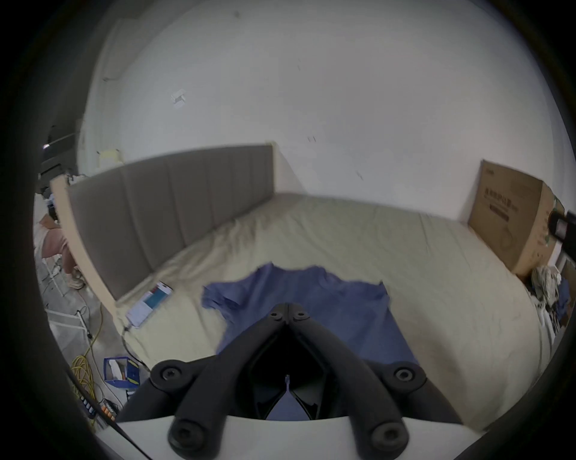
Question: Looking at this photo, what's the depth of the shirt at pixel [315, 295]?
Answer: 37.6 cm, roughly.

Question: Say which is nearer to the lens: the spot at [326, 237] or the spot at [403, 146].
Answer: The spot at [326, 237] is nearer.

Question: What's the range from the camera to the spot at [373, 288]?
Answer: Roughly 36.9 cm.

Question: Estimate depth: the spot at [406, 190].
Answer: Its depth is about 92.2 cm.

Question: Of the spot at [157, 269] and the spot at [423, 284], which sits deeper in the scene?
Answer: I think the spot at [157, 269].

Question: What depth does the camera see the spot at [402, 349] at?
Answer: Around 23.2 cm.

